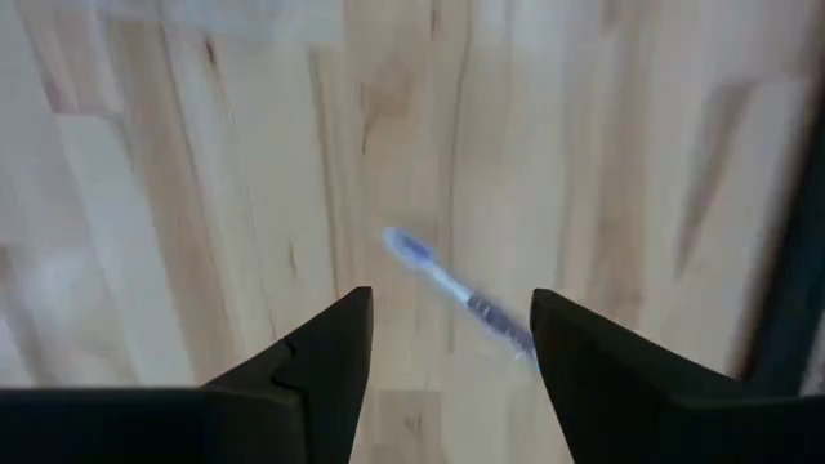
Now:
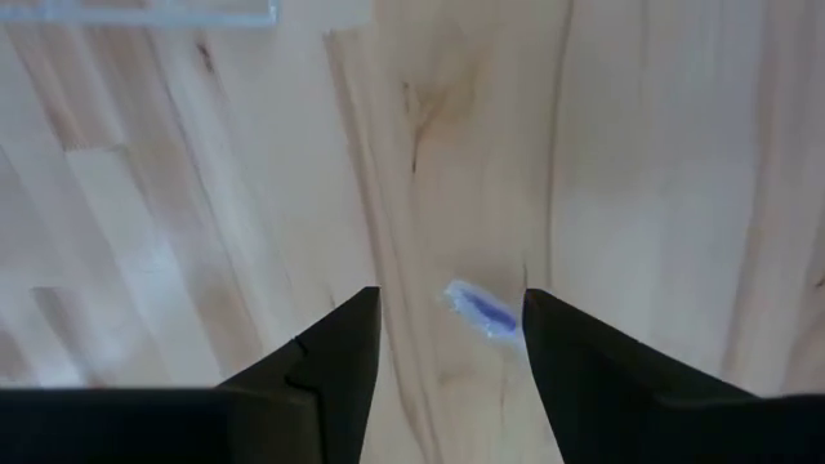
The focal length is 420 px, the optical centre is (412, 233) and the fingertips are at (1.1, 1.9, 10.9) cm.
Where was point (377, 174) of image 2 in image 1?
[336, 152]
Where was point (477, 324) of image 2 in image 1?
[402, 257]
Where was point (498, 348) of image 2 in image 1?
[416, 275]
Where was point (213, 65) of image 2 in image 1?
[216, 60]
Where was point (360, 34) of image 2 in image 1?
[333, 49]
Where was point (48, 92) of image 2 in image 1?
[50, 63]
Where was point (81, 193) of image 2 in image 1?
[65, 154]
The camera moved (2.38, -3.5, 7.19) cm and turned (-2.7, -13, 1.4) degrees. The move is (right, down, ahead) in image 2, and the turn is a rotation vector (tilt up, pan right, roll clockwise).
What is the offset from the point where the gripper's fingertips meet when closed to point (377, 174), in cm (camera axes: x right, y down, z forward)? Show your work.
In image 1: (336, 152)
Lens distortion: small
Corrected for the turn = (336, 152) rotated by (2.7, 13, -1.4) degrees = (430, 133)
Parallax in x = 430 - 377 = 53 px
Pixels from centre = 430 - 412 = 18 px
Depth = (focal length * move right - pixels from centre * move ahead) / parallax = (420 * 2.38 - 18 * 7.19) / 53 = (999.6 - 129.42) / 53 = 870.18 / 53 = 16.4 cm
Right of the camera = (x - centre x) * depth / focal length = (377 - 412) * 16.4 / 420 = -1.4 cm
Down from the camera = (y - centre y) * depth / focal length = (174 - 233) * 16.4 / 420 = -2.3 cm
From the fingertips = (right, down, depth) - fingertips = (-1.4, -2.3, 16.4) - (1.1, 1.9, 10.9) = (-2.5, -4.2, 5.5) cm
Between the fingers? no
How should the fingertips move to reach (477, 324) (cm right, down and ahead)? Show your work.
In image 1: (402, 257)
Lens distortion: small
Corrected for the turn = (402, 257) rotated by (2.7, 13, -1.4) degrees = (499, 236)
Parallax in y = 236 - 324 = -88 px
Pixels from centre = 236 - 233 = 3 px
Depth = (focal length * move down - pixels from centre * move ahead) / parallax = (420 * (-3.5) - 3 * 7.19) / (-88) = (-1470 - 21.57) / (-88) = -1491.57 / (-88) = 16.9 cm
Right of the camera = (x - centre x) * depth / focal length = (477 - 412) * 16.9 / 420 = 2.6 cm
Down from the camera = (y - centre y) * depth / focal length = (324 - 233) * 16.9 / 420 = 3.7 cm
From the fingertips = (right, down, depth) - fingertips = (2.6, 3.7, 16.9) - (1.1, 1.9, 10.9) = (1.5, 1.8, 6.0) cm
Between the fingers? no
